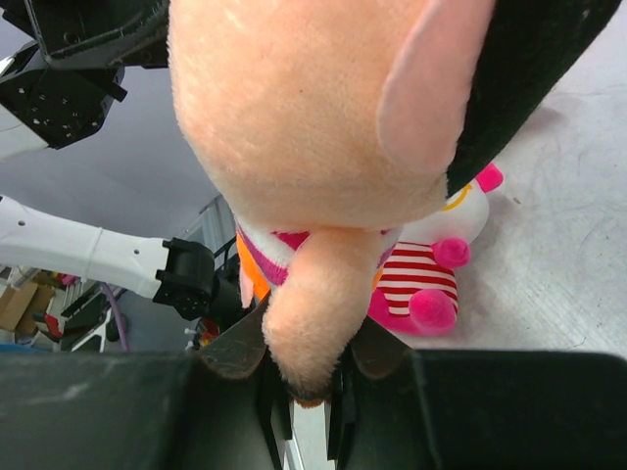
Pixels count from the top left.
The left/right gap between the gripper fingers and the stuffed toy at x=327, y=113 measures 0.6 cm right.
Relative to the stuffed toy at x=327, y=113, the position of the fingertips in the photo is lower.
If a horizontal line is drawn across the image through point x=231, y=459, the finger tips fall above it.
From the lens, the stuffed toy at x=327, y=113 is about 6.8 cm away.
